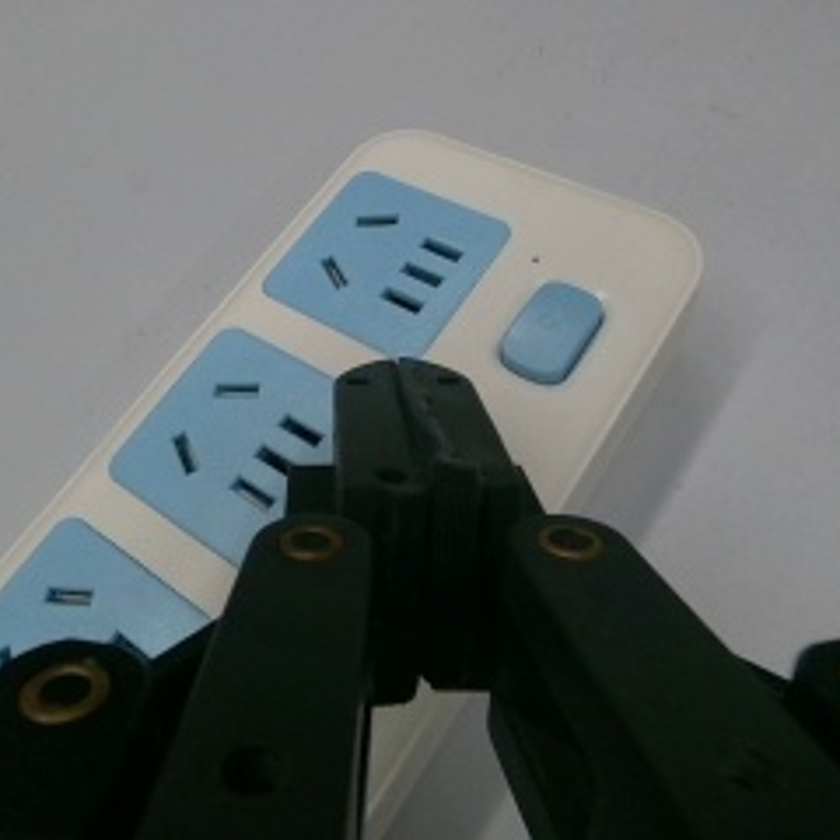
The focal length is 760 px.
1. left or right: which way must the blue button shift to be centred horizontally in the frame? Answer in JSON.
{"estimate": "left"}
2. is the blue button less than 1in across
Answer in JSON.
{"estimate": true}
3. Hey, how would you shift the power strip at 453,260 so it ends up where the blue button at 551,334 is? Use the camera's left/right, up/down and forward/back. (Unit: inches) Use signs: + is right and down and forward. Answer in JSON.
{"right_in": 0.6, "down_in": 0.6, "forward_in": -0.5}
